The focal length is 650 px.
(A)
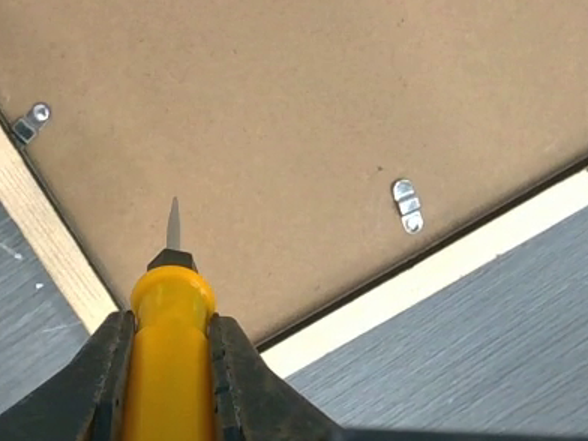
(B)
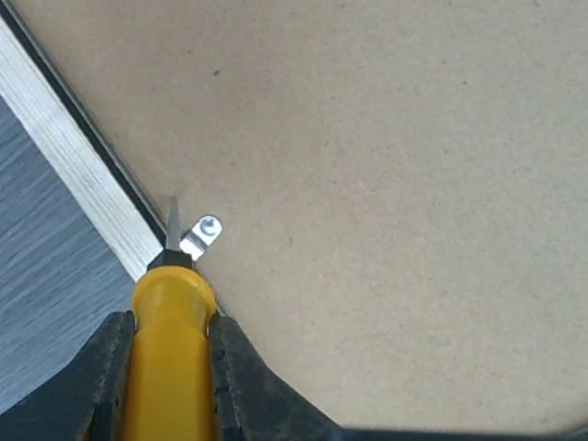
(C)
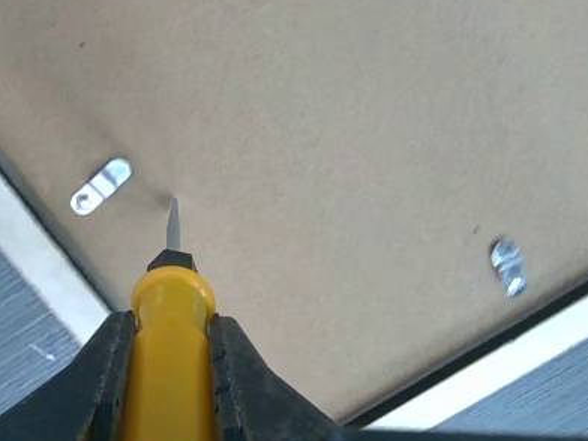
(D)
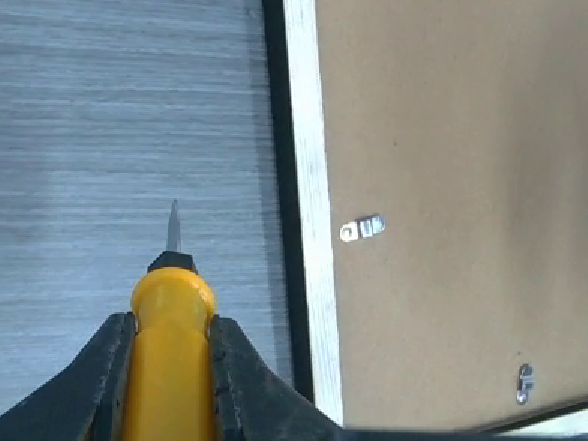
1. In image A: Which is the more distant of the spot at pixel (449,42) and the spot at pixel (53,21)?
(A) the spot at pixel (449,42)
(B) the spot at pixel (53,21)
(A) the spot at pixel (449,42)
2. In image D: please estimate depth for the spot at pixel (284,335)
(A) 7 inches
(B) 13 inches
(B) 13 inches
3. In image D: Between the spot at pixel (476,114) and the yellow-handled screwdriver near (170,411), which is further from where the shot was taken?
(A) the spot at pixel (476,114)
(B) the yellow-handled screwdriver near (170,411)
(A) the spot at pixel (476,114)
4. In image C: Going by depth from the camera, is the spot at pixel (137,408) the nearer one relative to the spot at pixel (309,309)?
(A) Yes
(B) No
(A) Yes
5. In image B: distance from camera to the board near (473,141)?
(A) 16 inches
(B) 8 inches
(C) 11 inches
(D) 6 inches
(B) 8 inches
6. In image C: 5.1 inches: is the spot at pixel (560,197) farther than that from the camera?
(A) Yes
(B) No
(A) Yes
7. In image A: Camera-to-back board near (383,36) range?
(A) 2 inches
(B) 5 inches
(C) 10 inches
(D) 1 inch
(C) 10 inches
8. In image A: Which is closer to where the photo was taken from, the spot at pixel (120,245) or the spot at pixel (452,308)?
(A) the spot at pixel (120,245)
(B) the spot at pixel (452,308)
(A) the spot at pixel (120,245)
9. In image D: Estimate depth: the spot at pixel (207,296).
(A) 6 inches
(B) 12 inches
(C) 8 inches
(A) 6 inches
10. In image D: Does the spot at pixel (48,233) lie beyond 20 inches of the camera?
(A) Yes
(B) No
(B) No
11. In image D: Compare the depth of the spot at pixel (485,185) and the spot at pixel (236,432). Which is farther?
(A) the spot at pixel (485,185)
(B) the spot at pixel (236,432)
(A) the spot at pixel (485,185)
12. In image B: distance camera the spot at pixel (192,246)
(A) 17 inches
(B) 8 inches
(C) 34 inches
(B) 8 inches
